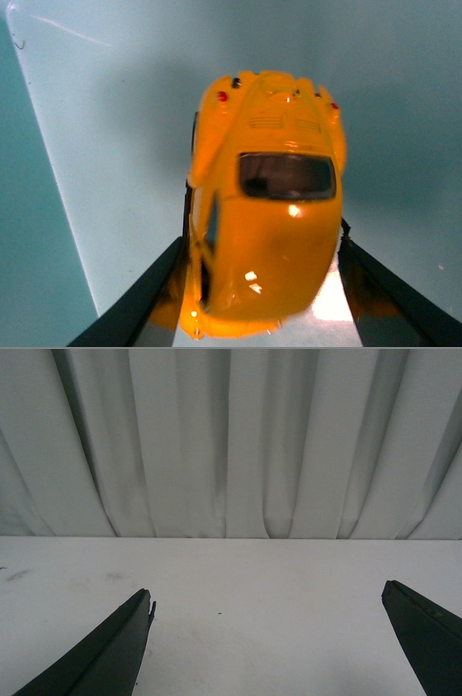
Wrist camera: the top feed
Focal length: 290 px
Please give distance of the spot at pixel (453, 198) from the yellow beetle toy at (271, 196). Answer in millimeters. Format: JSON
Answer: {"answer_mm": 99}
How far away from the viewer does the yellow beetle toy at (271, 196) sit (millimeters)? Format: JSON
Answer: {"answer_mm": 71}
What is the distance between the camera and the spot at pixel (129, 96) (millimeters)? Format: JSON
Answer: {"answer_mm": 152}
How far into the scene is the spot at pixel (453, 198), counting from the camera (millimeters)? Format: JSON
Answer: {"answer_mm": 122}
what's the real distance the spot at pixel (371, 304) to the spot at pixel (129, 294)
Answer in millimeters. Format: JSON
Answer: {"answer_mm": 64}
